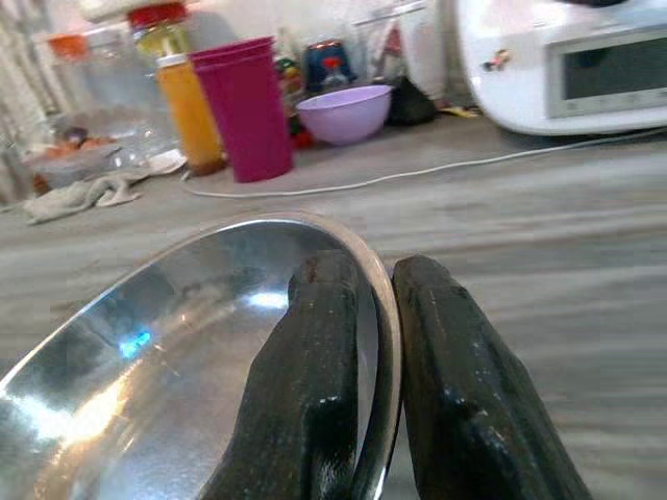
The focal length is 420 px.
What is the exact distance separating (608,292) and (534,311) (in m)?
0.039

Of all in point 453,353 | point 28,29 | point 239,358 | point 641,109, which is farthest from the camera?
point 28,29

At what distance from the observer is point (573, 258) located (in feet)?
0.772

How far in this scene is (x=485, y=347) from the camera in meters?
0.066

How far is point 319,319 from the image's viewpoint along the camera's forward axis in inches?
2.77

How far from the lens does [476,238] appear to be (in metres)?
0.278

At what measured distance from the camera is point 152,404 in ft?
0.543

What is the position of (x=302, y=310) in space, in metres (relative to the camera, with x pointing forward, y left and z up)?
(0.073, 0.005, -0.011)

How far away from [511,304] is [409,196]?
176mm

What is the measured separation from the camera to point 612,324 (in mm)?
185

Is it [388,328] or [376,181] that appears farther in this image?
[376,181]

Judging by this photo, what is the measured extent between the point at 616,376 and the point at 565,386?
0.020 m

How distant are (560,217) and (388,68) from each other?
438 mm

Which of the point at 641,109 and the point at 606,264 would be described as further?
the point at 641,109

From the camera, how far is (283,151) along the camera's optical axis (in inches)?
20.44

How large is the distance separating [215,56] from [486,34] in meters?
0.286

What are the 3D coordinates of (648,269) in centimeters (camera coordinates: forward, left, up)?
(21.4, -16.0, -1.2)

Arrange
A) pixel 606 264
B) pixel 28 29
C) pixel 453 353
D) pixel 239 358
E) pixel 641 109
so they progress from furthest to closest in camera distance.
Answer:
pixel 28 29 > pixel 641 109 > pixel 606 264 > pixel 239 358 > pixel 453 353

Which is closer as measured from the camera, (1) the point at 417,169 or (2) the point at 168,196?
(1) the point at 417,169

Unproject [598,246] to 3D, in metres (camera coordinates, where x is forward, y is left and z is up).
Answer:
(0.241, -0.152, -0.001)

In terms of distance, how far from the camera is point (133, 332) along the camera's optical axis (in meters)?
0.184

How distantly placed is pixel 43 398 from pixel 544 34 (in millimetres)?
483

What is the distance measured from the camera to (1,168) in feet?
2.055
